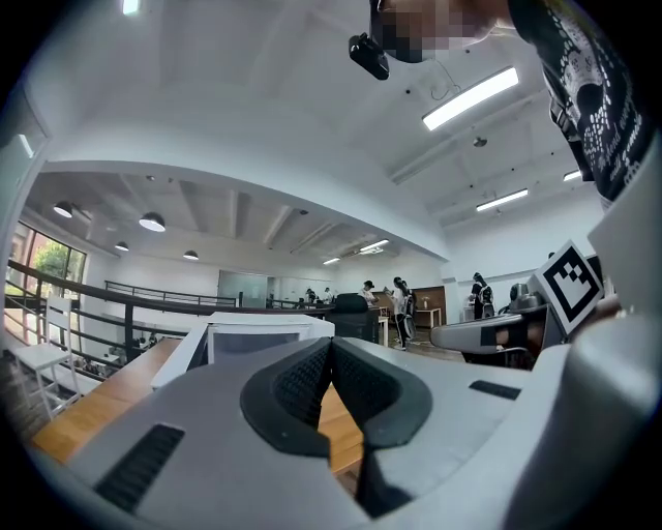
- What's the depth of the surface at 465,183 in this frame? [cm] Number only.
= 259.3
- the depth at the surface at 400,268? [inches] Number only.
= 208.5
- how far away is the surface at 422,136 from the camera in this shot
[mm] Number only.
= 1925
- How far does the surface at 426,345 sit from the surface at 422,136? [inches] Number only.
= 156.6
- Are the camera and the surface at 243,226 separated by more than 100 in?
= Yes
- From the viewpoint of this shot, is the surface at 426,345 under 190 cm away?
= No
